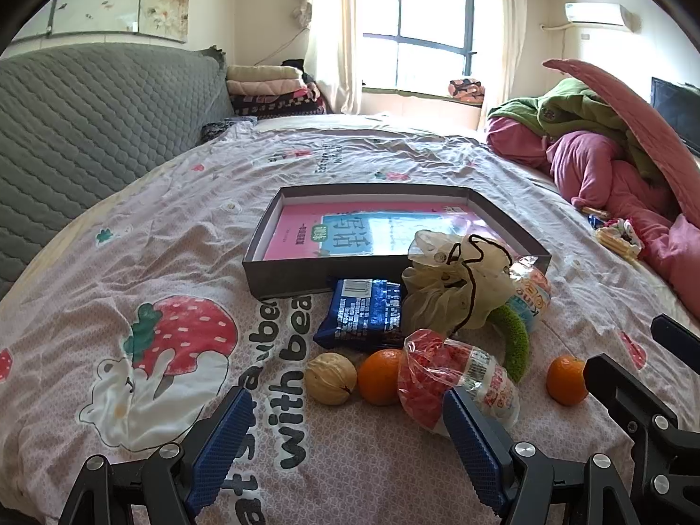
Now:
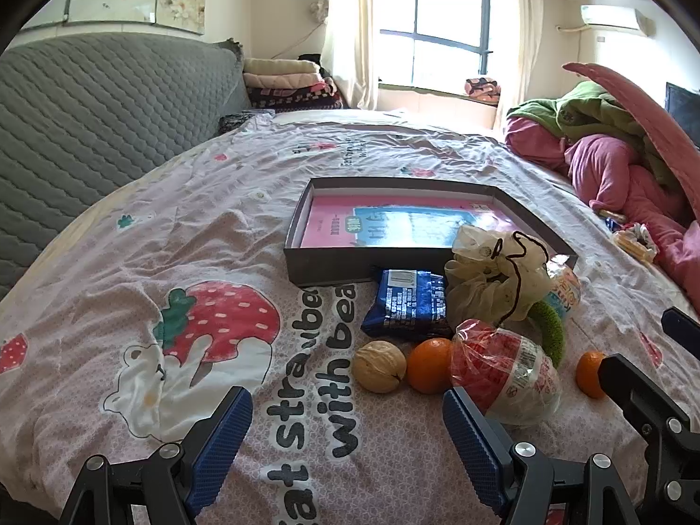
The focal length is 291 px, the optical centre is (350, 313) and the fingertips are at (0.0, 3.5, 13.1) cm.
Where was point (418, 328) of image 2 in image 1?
[370, 338]
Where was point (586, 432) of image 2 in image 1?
[555, 443]
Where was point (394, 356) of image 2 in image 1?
[342, 368]
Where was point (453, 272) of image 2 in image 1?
[410, 279]
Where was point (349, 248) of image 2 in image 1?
[311, 258]
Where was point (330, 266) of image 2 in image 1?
[292, 277]
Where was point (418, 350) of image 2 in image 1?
[368, 362]
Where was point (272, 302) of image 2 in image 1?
[230, 316]
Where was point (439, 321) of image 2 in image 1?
[392, 331]
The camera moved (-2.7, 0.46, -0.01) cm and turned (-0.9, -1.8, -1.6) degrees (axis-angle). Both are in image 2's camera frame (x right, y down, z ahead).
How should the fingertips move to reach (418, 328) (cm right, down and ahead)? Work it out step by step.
Match in image 1: (370, 338)
Lens distortion: small
With the camera's turn undone = (370, 338) rotated by (0.9, 1.8, 1.6) degrees = (379, 334)
Disparity in x = 379 − 418 = -39 px
Pixels from centre = 379 − 350 = 29 px
Depth = (focal length × move right − pixels from centre × move ahead) / disparity = (291 × (-2.7) − 29 × (-0.01)) / (-39) = (-785.7 − (-0.29)) / (-39) = -785.41 / (-39) = 20.1 cm
Right of the camera ≈ 4.9 cm
Down from the camera ≈ 1.1 cm
Offset = (right, down, depth) − fingertips = (4.9, 1.1, 20.1) − (0.0, 3.5, 13.1) = (4.9, -2.4, 7.0) cm
Is that point where the fingertips would close? no
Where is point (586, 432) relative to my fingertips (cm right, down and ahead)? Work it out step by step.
Match in image 1: (555, 443)
Lens distortion: too large to triangulate
Depth by eye ≈ 13.8 cm
Right of the camera ≈ 16.3 cm
Down from the camera ≈ 8.2 cm
Offset = (right, down, depth) − fingertips = (16.3, 8.2, 13.8) − (0.0, 3.5, 13.1) = (16.3, 4.7, 0.7) cm
Is that point where the fingertips would close? no
